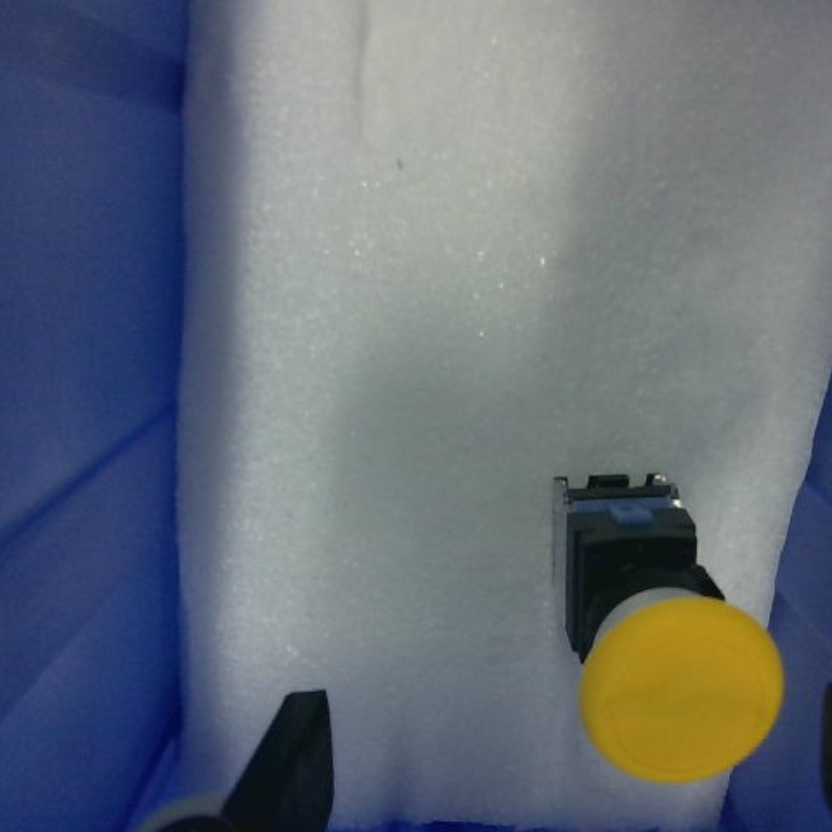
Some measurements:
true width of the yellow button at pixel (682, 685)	3.7 centimeters
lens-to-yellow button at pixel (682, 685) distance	14.5 centimeters
